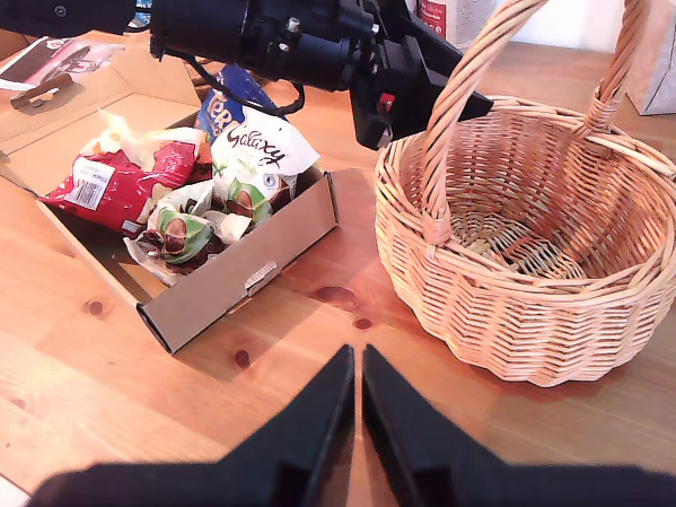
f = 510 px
**Question:** Measure the straight-line distance from the spot at column 495, row 116 to the Galaxy egg bags seen at column 252, row 167.
A. 2 in
B. 5 in
C. 8 in
D. 15 in
**Answer:** C.

**Question:** Which has the larger depth value, the spot at column 514, row 8 or the Galaxy egg bags seen at column 252, row 167?
A. the Galaxy egg bags seen at column 252, row 167
B. the spot at column 514, row 8
**Answer:** A.

**Question:** What's the as-the-crow-flies distance from the spot at column 626, row 308 to the spot at column 226, row 121?
A. 10 in
B. 15 in
**Answer:** B.

**Question:** Depth to the spot at column 626, row 308, please.
A. 19 in
B. 11 in
**Answer:** B.

**Question:** From this vantage point, how far off is the spot at column 292, row 383?
A. 5 in
B. 8 in
C. 16 in
**Answer:** C.

